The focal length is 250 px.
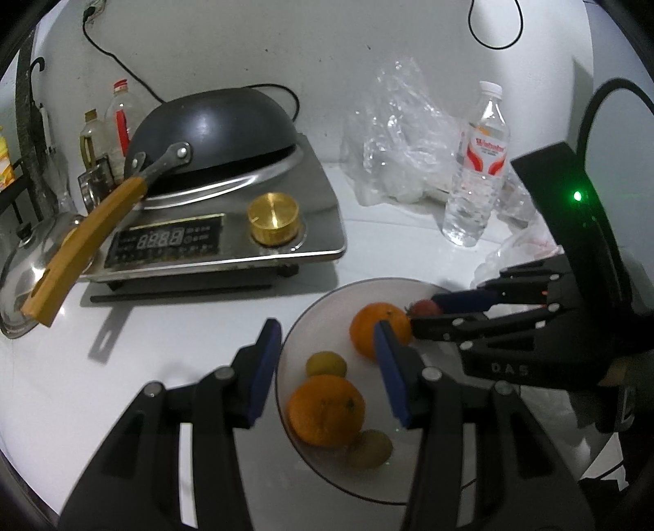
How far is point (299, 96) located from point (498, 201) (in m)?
0.478

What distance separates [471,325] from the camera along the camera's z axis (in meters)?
0.125

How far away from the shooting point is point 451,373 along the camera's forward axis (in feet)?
0.544

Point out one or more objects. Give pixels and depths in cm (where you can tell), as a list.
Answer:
- round golden knob (275, 219): 17.6 cm
- black wok (213, 131): 25.2 cm
- silver induction cooker (229, 237): 19.4 cm
- shiny steel lid (25, 262)
- white round table (172, 327): 20.3 cm
- red label (478, 163): 24.2 cm

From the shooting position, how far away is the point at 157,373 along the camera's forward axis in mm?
163

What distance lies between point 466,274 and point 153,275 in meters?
0.328

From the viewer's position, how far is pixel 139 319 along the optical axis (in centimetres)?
20.4

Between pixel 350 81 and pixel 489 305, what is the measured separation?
540 mm

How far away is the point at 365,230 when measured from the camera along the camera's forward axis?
1.103ft

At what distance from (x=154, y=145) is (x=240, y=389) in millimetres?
311

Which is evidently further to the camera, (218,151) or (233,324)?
(218,151)

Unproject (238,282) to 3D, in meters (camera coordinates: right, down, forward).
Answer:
(-0.087, 0.019, 0.240)

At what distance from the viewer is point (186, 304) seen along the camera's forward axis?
226 millimetres

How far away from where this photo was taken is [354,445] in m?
0.114

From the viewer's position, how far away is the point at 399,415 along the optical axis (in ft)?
0.225

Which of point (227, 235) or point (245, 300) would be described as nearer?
point (227, 235)

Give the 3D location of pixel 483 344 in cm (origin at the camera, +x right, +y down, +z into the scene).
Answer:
(8.0, 4.1, 10.4)

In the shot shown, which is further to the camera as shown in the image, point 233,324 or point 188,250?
point 233,324
